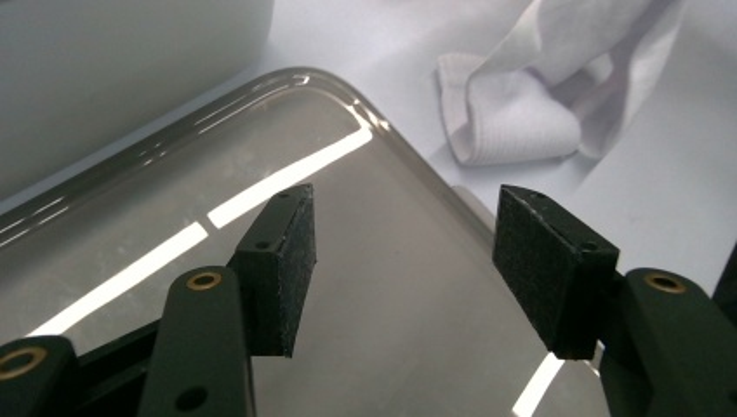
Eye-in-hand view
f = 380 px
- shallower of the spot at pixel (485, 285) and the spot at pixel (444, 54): the spot at pixel (485, 285)
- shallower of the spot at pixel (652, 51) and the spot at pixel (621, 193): the spot at pixel (652, 51)
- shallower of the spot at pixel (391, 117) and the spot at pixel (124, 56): the spot at pixel (124, 56)
